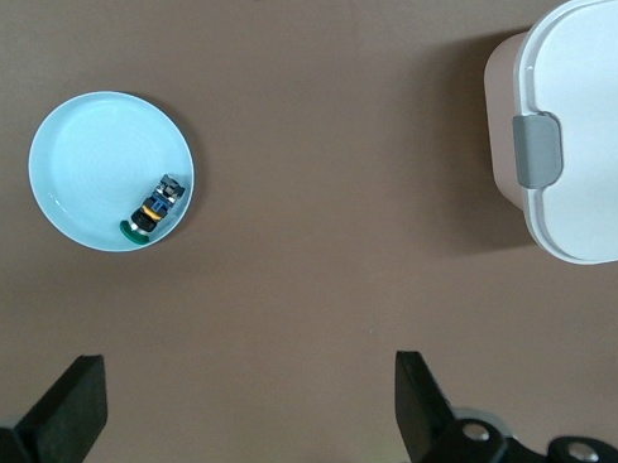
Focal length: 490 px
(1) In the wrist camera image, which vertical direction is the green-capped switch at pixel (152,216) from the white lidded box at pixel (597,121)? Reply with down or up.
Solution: down
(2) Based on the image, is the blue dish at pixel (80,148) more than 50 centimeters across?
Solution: No.
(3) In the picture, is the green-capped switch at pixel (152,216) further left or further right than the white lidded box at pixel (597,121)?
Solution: left
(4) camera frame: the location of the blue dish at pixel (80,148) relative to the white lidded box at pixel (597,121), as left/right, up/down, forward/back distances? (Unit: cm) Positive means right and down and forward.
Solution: (-50, 1, 15)
